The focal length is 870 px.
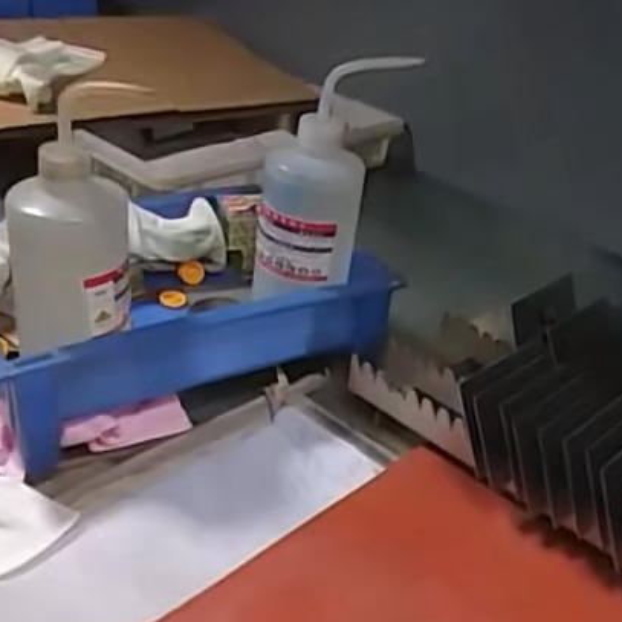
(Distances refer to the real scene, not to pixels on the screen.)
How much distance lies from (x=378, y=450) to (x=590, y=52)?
0.326 metres

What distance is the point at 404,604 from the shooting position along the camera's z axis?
0.479m

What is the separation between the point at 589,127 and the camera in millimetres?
716

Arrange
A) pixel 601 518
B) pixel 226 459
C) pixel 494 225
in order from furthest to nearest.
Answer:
pixel 494 225 > pixel 226 459 > pixel 601 518

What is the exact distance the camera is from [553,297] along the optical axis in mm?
648

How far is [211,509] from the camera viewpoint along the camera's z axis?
1.819 feet

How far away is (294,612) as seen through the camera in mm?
474

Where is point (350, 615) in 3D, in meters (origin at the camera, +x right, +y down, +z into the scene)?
(0.022, 0.163, 0.473)

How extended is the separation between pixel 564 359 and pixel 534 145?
0.755 ft

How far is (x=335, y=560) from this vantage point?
0.512 meters

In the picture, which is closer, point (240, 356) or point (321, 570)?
point (321, 570)

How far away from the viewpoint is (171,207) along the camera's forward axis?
733mm

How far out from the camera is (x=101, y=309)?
543mm

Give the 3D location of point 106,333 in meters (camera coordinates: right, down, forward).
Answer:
(-0.130, 0.014, 0.557)

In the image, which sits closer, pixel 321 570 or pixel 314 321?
pixel 321 570

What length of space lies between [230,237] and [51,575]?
331mm

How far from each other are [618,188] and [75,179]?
20.40 inches

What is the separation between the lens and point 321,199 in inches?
23.86

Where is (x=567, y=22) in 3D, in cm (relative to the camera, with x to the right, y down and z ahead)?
(17.1, -19.3, 56.8)

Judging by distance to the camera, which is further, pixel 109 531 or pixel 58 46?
pixel 58 46

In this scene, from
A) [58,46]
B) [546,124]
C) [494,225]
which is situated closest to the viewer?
[546,124]

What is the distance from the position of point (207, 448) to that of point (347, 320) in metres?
0.139

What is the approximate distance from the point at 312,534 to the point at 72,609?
0.472ft
